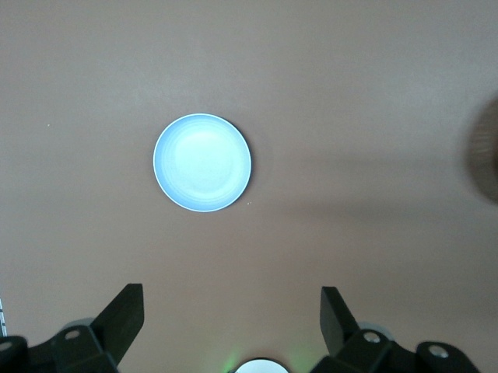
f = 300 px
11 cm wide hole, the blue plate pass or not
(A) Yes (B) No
(B) No
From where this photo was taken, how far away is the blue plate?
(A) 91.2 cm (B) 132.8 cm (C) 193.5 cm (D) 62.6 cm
(D) 62.6 cm
